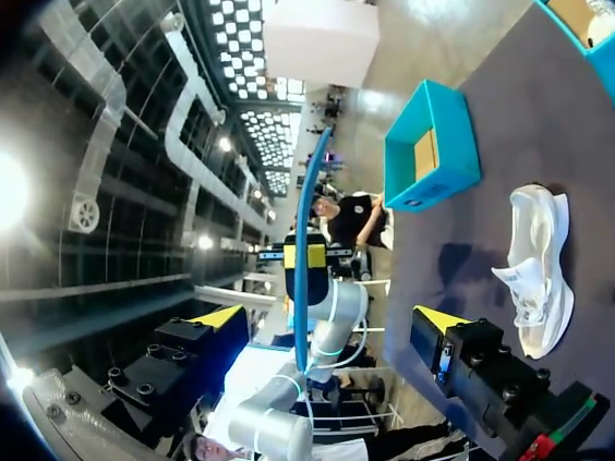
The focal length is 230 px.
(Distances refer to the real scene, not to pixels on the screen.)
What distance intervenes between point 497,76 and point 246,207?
8.081 m

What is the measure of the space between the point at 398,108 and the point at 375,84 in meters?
1.853

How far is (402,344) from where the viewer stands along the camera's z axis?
76.1 cm

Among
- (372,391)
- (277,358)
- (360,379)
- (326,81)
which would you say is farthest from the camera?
(326,81)

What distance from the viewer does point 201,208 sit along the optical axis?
6693 millimetres

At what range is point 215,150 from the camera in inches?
270.19

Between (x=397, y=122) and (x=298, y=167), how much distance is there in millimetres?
6954

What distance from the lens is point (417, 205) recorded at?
71.1 cm

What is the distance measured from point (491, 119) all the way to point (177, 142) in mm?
6333

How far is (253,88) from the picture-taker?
6.535m

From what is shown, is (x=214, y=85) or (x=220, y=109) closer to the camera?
(x=214, y=85)

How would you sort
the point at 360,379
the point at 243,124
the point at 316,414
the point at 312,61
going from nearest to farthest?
the point at 316,414 < the point at 360,379 < the point at 312,61 < the point at 243,124

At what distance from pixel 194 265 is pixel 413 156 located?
283.02 inches

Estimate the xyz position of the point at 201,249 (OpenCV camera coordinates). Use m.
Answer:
(-3.439, 0.599, 6.840)

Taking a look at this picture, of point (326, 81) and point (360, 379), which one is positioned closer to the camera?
point (360, 379)

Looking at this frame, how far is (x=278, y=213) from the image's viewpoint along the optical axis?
7808mm

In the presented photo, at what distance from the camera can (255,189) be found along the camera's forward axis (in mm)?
7849

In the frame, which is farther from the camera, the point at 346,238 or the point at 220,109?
the point at 220,109

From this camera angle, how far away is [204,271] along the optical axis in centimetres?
701.4

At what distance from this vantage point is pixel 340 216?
1.981 meters

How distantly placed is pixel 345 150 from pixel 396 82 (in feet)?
12.309

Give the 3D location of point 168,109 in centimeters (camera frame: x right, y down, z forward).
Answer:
(-349.6, -289.8, 430.1)

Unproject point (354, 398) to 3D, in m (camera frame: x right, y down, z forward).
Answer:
(0.634, 2.512, 2.702)
